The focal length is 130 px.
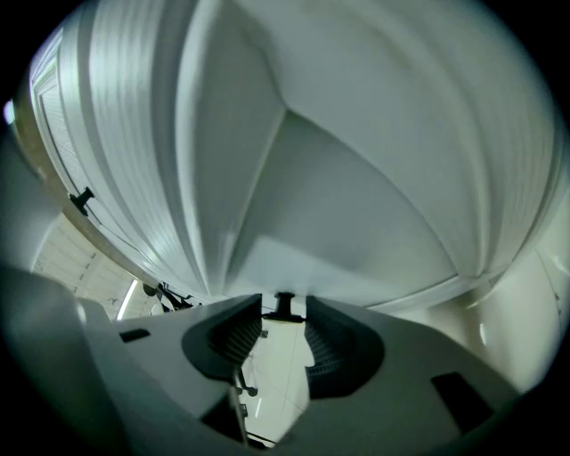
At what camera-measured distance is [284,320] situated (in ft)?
0.34

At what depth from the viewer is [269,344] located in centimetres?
69.9

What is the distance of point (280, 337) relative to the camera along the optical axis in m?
0.65

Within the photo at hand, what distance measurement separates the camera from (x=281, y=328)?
26.61 inches
